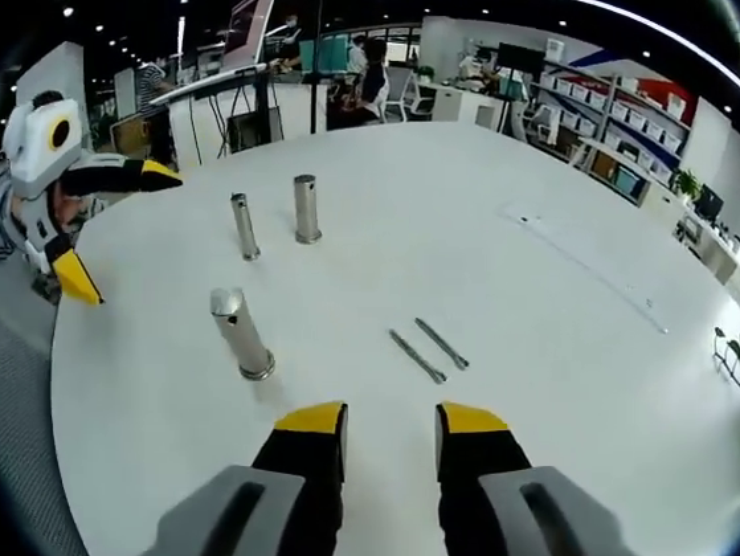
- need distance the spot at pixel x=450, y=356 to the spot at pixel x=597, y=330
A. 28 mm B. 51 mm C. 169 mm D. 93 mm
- C.
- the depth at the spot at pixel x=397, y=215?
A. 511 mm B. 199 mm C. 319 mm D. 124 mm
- C.
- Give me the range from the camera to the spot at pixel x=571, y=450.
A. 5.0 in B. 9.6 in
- A.
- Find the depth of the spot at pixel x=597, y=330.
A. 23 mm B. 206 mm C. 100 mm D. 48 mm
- B.
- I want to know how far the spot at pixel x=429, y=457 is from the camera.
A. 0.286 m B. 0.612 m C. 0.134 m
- C.
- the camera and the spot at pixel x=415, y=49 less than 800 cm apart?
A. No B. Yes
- B.
